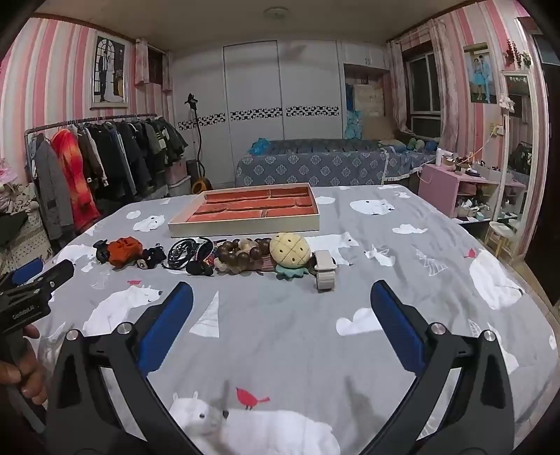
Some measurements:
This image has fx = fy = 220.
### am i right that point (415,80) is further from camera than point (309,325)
Yep

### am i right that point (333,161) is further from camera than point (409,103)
Nope

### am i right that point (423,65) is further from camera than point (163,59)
Nope

